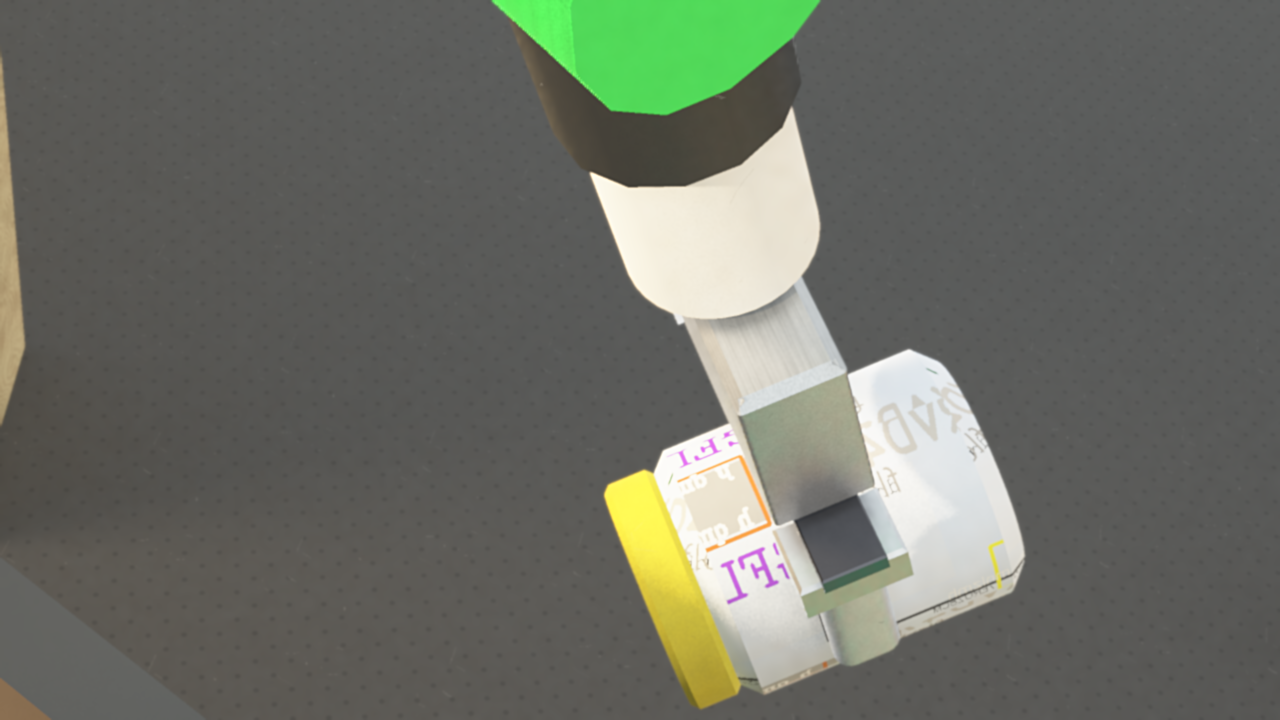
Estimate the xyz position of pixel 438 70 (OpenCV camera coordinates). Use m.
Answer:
(-0.220, -0.316, 2.364)

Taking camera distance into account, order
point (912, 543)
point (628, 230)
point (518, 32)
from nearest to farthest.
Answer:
point (518, 32) → point (628, 230) → point (912, 543)

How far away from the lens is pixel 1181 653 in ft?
6.35

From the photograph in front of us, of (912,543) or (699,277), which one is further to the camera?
(912,543)

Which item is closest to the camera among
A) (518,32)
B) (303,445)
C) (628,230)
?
(518,32)

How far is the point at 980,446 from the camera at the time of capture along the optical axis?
579mm

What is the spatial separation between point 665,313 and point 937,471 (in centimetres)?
157.6

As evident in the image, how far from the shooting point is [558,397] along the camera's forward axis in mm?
2046

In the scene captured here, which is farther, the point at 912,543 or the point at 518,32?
the point at 912,543

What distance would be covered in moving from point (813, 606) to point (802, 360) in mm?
74

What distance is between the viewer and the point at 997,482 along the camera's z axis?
1.898 feet

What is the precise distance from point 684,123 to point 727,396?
0.08m

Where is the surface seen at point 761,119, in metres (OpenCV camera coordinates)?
(0.024, -0.048, 0.434)

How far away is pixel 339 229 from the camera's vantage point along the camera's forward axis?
2.16m

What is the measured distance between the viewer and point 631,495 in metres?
0.59

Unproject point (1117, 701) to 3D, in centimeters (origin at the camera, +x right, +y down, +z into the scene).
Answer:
(41.7, 29.8, 188.8)

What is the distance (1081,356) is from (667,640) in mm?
1675

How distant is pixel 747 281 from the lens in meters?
0.47

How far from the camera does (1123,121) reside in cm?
247.9

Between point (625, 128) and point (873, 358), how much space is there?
173.7cm

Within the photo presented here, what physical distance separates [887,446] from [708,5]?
21.7cm

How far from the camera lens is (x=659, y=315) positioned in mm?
2144
